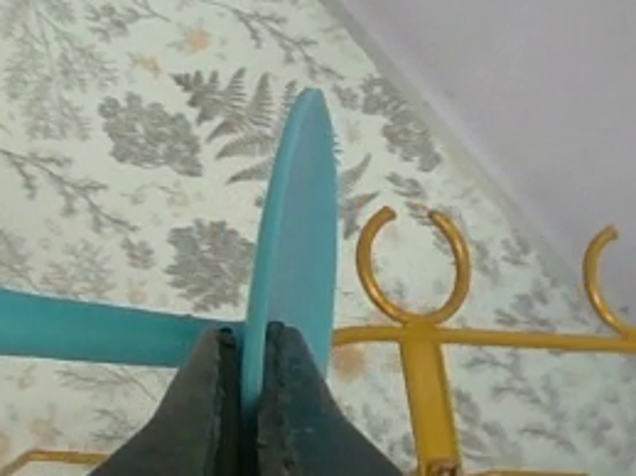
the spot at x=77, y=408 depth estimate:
22.6 in.
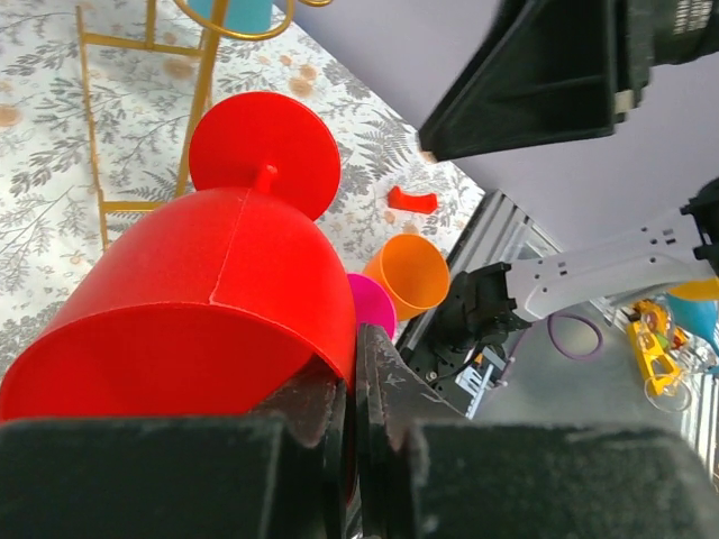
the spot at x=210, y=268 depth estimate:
3.9 in.
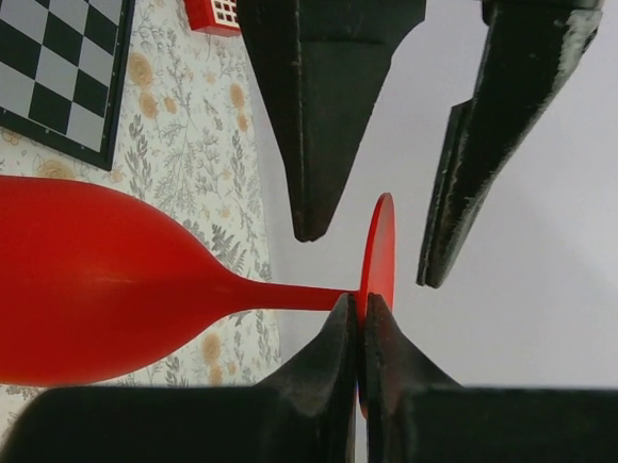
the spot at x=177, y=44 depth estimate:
24.9 in.
